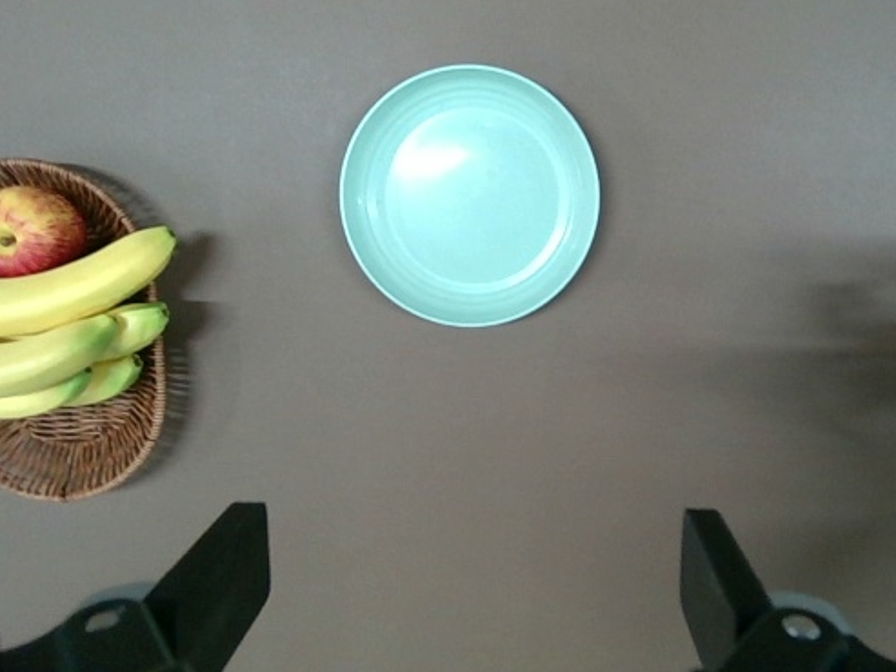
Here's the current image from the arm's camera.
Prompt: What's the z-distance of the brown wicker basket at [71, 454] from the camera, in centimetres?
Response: 59.1 centimetres

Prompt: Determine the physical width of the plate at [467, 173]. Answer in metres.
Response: 0.196 metres

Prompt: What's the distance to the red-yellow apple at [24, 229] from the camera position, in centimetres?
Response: 50.7 centimetres

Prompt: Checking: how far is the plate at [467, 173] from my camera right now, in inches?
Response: 21.6 inches

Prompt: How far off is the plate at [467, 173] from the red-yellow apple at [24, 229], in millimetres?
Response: 325 millimetres

